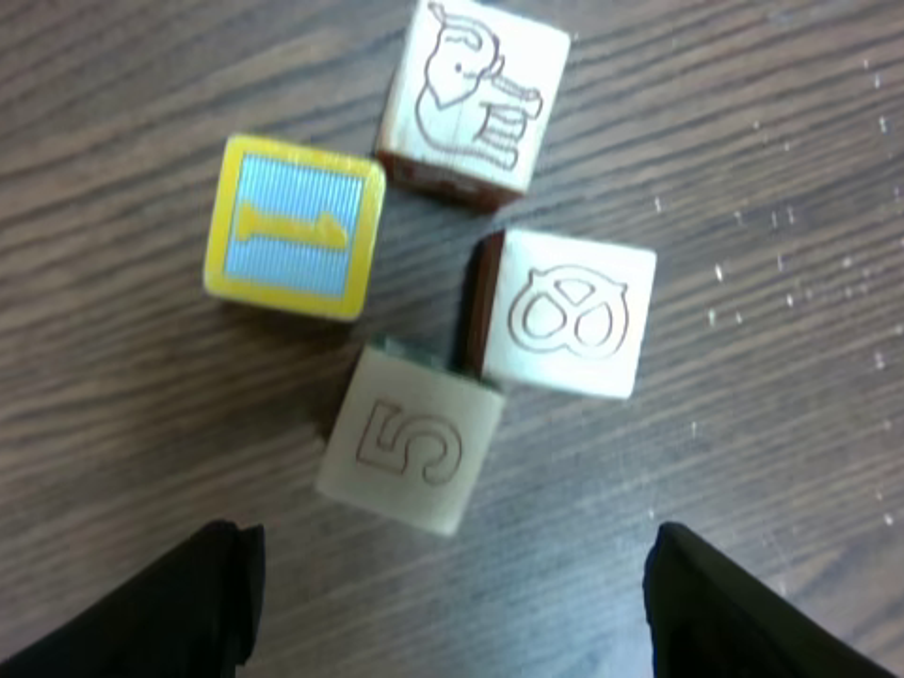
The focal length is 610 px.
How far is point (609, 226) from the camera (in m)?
0.146
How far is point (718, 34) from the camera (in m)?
0.143
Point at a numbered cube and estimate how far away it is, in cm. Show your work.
Position in the image: (300, 194)
Edge pixels: (213, 213), (374, 242)
Size in the image = √((374 - 213)² + (242 - 213)²) = 164 px
Actual size ≈ 3.0 cm
Distance from the camera = focal length · actual size / size in the image = 610 · 3.0 / 164 = 11.2 cm
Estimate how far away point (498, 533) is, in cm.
15.1
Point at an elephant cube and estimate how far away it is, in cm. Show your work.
Position in the image: (483, 59)
Edge pixels: (394, 79), (545, 125)
Size in the image = √((545 - 394)² + (125 - 79)²) = 158 px
Actual size ≈ 2.9 cm
Distance from the camera = focal length · actual size / size in the image = 610 · 2.9 / 158 = 11.2 cm
